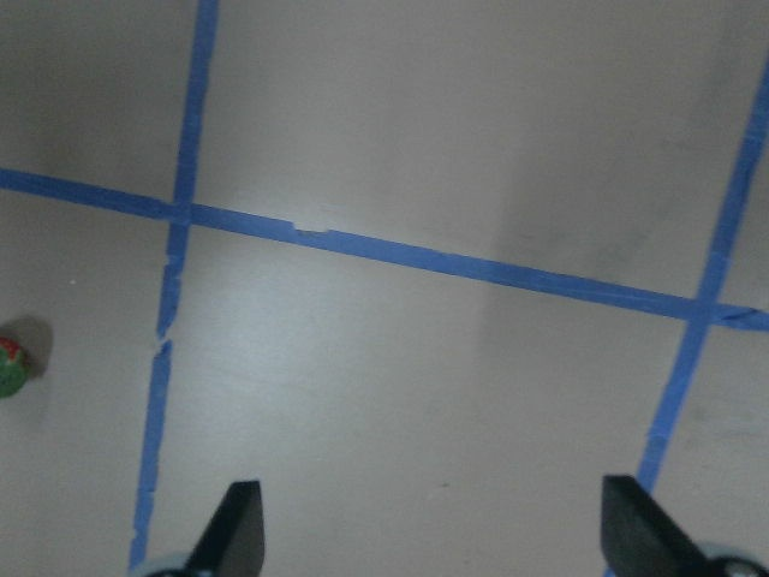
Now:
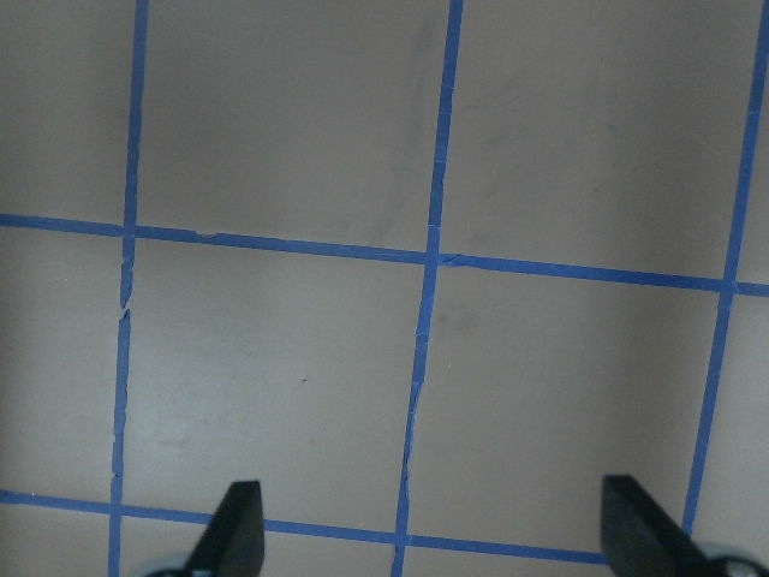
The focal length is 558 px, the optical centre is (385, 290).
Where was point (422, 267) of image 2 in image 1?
[682, 324]
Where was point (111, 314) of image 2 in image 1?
[142, 344]
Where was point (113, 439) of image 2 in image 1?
[133, 534]
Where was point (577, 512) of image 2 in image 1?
out of view
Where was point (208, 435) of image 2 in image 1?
[280, 549]
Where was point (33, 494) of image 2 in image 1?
out of view
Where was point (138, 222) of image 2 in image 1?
[197, 200]
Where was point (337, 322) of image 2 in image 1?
[514, 400]
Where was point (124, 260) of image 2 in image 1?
[169, 260]
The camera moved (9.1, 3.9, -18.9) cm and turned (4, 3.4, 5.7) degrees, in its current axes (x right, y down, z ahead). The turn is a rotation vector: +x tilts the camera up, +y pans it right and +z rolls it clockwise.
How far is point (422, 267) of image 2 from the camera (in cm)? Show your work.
In image 1: (682, 324)
Lens distortion: small
Without the rotation = (682, 324) rotated by (-4, -3.4, -5.7) degrees = (646, 334)
Disparity in x = 646 - 422 = 224 px
Pixels from centre = 646 - 385 = 261 px
Depth = (focal length * move right - pixels from centre * move ahead) / disparity = (558 * 9.1 - 261 * (-18.9)) / 224 = (5077.8 - (-4932.9)) / 224 = 10010.7 / 224 = 44.7 cm
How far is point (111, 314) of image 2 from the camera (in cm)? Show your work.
In image 1: (142, 344)
Lens distortion: small
Without the rotation = (142, 344) rotated by (-4, -3.4, -5.7) degrees = (107, 412)
Disparity in y = 412 - 314 = 98 px
Pixels from centre = 412 - 290 = 122 px
Depth = (focal length * move down - pixels from centre * move ahead) / disparity = (558 * 3.9 - 122 * (-18.9)) / 98 = (2176.2 - (-2305.8)) / 98 = 4482 / 98 = 45.7 cm
